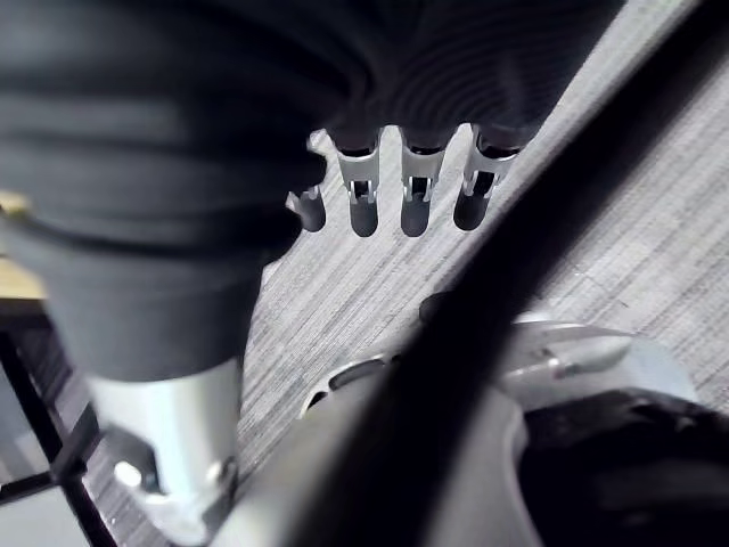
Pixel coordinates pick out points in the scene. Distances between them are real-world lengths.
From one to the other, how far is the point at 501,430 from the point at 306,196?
0.423 ft

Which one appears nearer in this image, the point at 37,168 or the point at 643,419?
the point at 37,168

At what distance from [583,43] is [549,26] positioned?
1.4 centimetres

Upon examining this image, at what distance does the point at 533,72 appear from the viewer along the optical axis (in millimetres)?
85

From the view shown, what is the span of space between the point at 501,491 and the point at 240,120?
0.12 m

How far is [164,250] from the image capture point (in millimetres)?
57

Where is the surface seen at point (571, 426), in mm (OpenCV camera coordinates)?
(87, 56, 138)

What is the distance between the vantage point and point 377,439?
13.2 centimetres

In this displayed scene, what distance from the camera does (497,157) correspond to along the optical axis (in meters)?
0.14

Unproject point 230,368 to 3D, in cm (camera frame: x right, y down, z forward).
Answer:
(-3.3, 2.2, 9.1)

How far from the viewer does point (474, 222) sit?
19.0 centimetres

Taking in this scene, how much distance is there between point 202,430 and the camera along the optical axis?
82mm

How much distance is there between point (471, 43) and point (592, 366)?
15.7cm

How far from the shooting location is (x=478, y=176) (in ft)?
0.52

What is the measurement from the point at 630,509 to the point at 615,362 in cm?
7.0

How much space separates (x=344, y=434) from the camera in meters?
0.13

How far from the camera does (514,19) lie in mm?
62

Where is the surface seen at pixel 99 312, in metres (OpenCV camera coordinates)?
(-0.046, 0.005, 0.062)

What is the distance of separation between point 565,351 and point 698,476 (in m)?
0.07

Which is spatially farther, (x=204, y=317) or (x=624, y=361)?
(x=624, y=361)

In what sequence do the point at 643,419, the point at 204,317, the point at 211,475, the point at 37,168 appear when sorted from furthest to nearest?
1. the point at 643,419
2. the point at 211,475
3. the point at 204,317
4. the point at 37,168

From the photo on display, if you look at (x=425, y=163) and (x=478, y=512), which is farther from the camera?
(x=425, y=163)

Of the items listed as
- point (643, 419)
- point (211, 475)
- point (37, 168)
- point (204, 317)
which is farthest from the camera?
point (643, 419)
